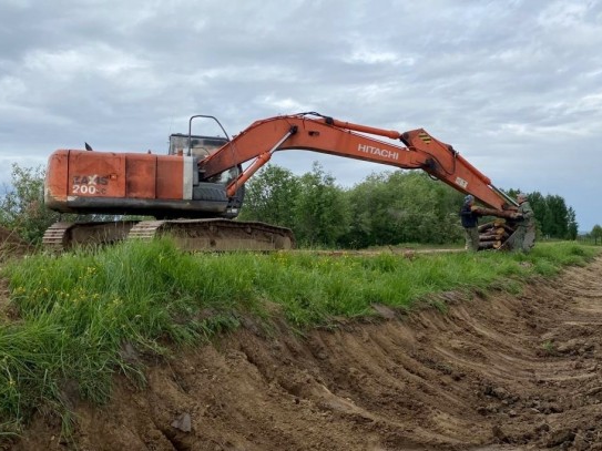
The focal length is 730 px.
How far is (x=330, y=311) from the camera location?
8199 mm

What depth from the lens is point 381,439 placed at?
583 centimetres

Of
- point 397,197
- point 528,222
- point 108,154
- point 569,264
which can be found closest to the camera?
point 108,154

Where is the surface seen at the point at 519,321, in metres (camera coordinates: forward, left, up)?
(12.73, -3.82, -1.69)

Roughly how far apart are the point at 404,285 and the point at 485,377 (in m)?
2.23

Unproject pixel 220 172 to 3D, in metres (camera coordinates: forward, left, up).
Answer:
(13.66, 1.51, 0.99)

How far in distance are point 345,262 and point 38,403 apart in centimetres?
724

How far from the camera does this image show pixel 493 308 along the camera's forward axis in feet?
42.2

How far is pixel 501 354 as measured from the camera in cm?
1001

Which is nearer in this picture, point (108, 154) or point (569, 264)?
point (108, 154)

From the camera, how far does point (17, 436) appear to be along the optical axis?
4158mm

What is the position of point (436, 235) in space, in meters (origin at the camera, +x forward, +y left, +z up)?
(56.34, -10.46, -0.77)

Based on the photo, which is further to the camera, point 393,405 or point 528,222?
point 528,222

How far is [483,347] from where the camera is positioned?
9.99 m

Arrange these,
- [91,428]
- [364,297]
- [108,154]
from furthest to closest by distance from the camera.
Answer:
[108,154] → [364,297] → [91,428]

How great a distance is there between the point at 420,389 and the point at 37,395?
13.6 feet

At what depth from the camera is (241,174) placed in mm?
13930

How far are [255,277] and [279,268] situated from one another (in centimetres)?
86

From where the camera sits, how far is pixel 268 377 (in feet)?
20.4

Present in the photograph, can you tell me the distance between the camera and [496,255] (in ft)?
61.9

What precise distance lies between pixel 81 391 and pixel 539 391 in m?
5.47

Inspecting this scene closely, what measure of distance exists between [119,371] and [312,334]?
278 centimetres
